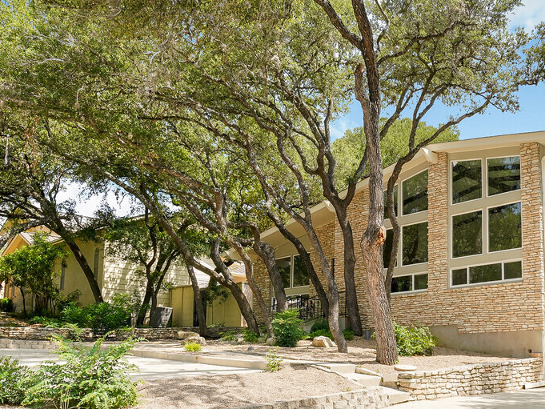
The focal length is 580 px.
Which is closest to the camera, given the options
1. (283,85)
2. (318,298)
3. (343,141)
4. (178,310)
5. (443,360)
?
(443,360)

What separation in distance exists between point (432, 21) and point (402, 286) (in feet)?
21.8

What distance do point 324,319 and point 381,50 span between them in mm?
7565

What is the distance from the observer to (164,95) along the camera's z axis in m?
13.9

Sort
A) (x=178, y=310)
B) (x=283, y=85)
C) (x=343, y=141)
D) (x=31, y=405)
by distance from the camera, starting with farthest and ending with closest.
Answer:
1. (x=178, y=310)
2. (x=343, y=141)
3. (x=283, y=85)
4. (x=31, y=405)

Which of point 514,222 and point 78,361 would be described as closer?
point 78,361

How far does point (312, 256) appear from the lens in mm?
18776

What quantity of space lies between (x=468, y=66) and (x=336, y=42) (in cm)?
322

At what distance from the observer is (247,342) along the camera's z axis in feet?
50.5

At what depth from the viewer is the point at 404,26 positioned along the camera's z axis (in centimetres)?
1250

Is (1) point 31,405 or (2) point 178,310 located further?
(2) point 178,310

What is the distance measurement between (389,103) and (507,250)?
496cm

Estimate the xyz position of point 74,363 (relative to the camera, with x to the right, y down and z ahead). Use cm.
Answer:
(-199, 168, 648)

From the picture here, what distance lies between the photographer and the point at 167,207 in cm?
2254

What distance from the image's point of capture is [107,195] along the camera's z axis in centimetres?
2247

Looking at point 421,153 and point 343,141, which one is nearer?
point 421,153

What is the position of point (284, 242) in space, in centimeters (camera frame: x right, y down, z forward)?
(56, 142, 2176)

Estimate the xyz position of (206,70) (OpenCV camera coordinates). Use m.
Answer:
(-1.29, -2.89, 13.84)

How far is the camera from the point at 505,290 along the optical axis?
39.4 ft

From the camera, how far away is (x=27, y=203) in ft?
73.3

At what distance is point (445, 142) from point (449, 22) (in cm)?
285

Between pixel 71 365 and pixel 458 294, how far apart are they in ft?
30.4

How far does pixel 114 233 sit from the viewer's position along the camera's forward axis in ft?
73.1
